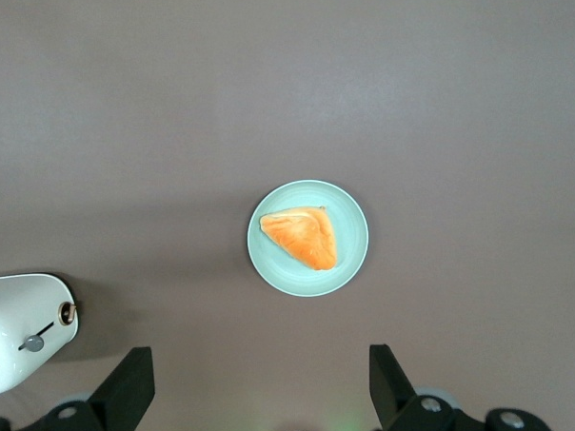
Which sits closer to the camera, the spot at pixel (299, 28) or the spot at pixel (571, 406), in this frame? spot at pixel (299, 28)
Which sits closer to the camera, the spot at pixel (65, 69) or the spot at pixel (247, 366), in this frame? spot at pixel (65, 69)
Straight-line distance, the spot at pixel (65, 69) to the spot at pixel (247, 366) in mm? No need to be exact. 597
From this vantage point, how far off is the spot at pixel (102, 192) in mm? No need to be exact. 620
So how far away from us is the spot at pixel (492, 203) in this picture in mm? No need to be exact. 634
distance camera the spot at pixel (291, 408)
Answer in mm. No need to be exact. 700
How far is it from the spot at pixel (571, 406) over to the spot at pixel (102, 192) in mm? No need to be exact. 967
